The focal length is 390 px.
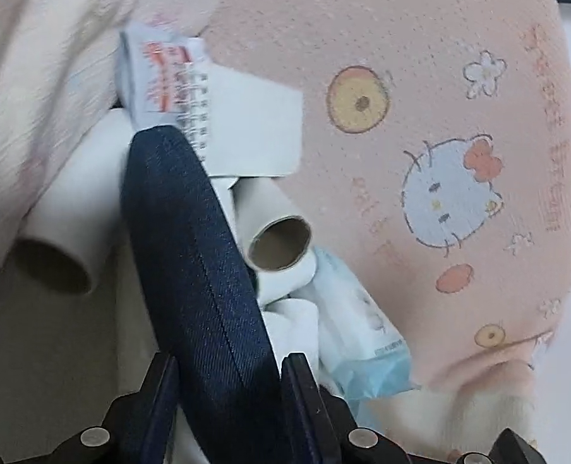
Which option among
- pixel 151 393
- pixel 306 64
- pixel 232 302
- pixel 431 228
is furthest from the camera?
pixel 431 228

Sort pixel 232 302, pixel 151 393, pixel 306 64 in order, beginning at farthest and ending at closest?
pixel 306 64 → pixel 232 302 → pixel 151 393

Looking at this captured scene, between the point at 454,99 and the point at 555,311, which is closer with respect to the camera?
the point at 454,99

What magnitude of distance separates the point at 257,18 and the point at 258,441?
0.894 ft

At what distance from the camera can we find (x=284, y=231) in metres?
0.24

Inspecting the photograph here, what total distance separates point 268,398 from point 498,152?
1.239 feet

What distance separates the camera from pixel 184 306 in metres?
0.12

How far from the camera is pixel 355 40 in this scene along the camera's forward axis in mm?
280

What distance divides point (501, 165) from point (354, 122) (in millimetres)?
196

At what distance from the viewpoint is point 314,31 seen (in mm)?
272

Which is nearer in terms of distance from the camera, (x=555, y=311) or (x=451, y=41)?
(x=451, y=41)

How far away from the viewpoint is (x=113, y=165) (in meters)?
0.16

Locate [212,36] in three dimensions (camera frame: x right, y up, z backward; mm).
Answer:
(-51, 150, -264)

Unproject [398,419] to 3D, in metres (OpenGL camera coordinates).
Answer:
(0.184, -0.286, -0.538)

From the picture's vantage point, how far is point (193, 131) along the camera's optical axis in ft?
0.70

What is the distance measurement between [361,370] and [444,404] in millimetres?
475

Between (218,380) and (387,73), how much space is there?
280mm

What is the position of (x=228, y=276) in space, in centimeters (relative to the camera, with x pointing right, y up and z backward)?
(-1.9, -1.5, -13.0)

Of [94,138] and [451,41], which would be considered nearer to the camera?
[94,138]

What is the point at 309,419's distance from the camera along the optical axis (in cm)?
8.5

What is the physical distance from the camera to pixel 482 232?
44.5 centimetres

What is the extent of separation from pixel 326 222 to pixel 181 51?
216 millimetres

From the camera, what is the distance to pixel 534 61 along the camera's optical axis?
31.1 centimetres
